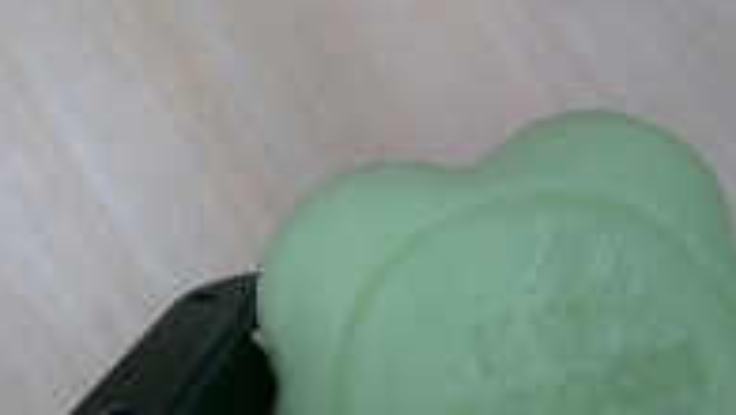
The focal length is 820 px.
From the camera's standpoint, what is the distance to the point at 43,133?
16.5 cm

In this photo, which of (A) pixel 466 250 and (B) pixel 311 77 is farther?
(B) pixel 311 77

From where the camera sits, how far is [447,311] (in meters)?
0.069

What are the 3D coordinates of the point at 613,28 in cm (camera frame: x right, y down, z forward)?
(4.9, -3.5, 16.1)

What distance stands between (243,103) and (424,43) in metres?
0.037

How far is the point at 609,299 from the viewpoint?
2.59 inches

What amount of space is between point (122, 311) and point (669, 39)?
0.119 m

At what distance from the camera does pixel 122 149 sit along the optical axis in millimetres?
164

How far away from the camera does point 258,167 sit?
0.162m

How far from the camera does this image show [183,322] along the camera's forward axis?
0.083 metres

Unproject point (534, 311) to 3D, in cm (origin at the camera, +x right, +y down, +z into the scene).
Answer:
(1.4, 0.9, 6.7)

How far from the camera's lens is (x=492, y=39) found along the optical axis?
162 mm

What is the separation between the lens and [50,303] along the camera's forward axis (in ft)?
0.528

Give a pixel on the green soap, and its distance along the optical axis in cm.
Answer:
(560, 409), 6.5 cm

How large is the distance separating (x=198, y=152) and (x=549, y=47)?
0.071 metres

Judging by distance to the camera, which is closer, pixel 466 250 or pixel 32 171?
pixel 466 250
